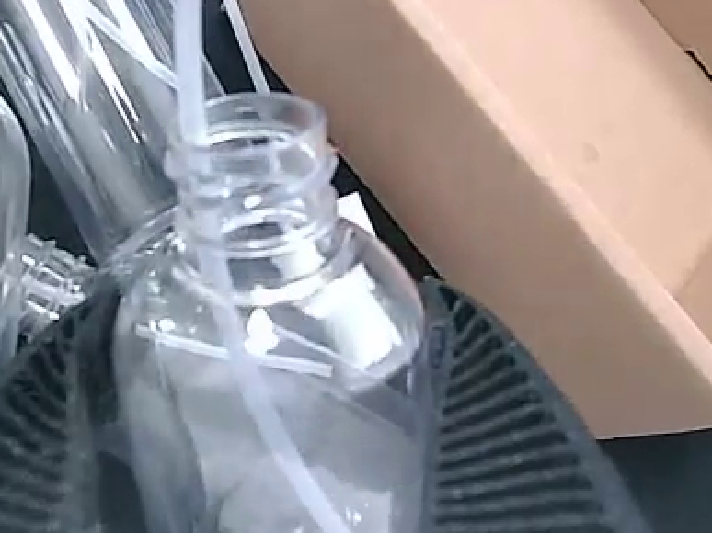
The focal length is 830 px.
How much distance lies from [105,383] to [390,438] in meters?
0.040

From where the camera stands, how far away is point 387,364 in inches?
4.34

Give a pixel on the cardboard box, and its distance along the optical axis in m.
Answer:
[457,127], 0.189 m

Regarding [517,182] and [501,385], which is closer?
[501,385]

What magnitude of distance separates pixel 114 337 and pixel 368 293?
0.037 metres

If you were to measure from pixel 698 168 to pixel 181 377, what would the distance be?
0.749 feet

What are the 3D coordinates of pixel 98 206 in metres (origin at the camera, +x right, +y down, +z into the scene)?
(-0.055, -0.013, 0.175)

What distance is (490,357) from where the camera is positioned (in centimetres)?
11.4

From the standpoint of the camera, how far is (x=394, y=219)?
0.224 meters

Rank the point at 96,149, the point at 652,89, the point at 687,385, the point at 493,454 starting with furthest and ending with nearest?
the point at 652,89 → the point at 687,385 → the point at 96,149 → the point at 493,454

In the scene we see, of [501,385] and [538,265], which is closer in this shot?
[501,385]

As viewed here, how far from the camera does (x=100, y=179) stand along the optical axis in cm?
17.3

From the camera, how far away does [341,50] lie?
0.197 meters

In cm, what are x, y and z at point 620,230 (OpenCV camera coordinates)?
(7.9, -1.1, 26.2)

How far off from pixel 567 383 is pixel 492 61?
0.101 meters

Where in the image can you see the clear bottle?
[264,403]

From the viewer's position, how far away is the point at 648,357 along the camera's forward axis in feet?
0.642

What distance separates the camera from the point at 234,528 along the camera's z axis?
11.1 centimetres

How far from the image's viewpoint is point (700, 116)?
29.6 centimetres
